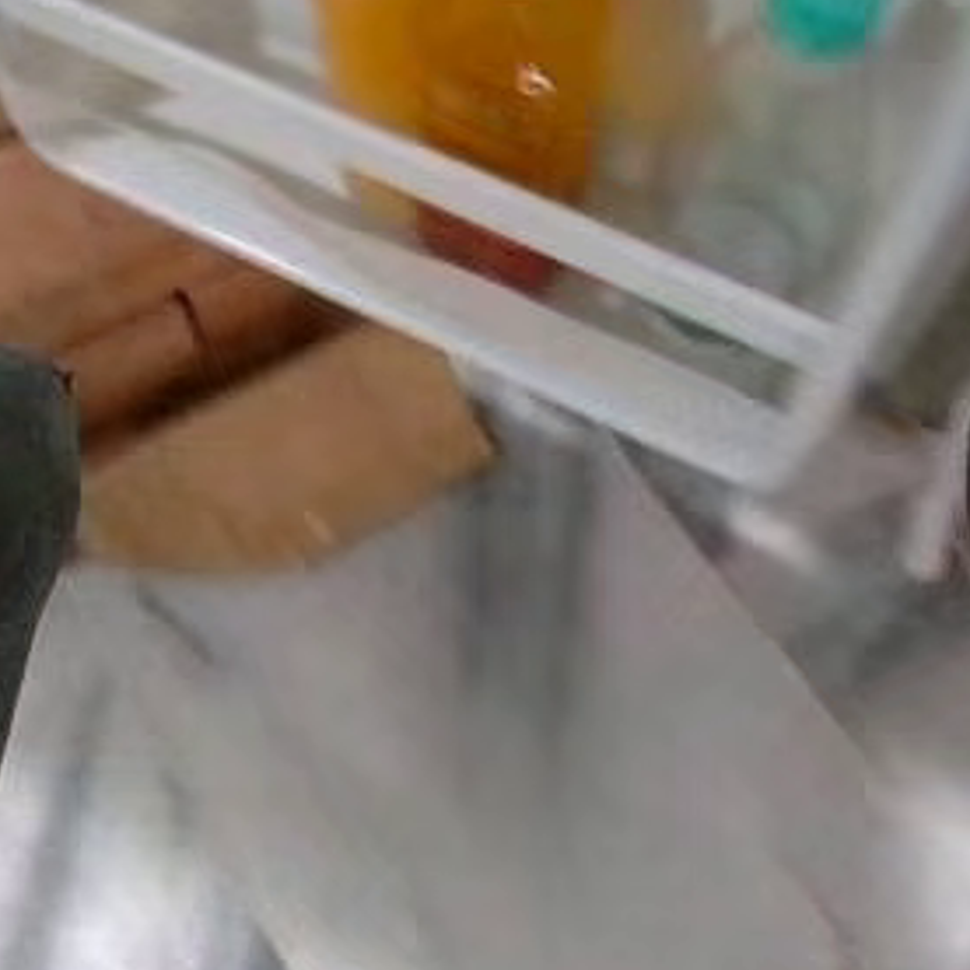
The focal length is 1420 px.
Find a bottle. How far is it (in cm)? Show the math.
Pixel: (772, 211)
Opposite edges: (720, 90), (872, 133)
Span in pixels = sqrt((872 - 720)^2 + (133 - 90)^2) = 158 px
Physical span ≈ 4.9 cm
Depth = focal length * physical span / span in pixels = 1420 * 4.9 / 158 = 44.0 cm
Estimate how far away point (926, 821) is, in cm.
75.2
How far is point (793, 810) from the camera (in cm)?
75.4
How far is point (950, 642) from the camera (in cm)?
78.8
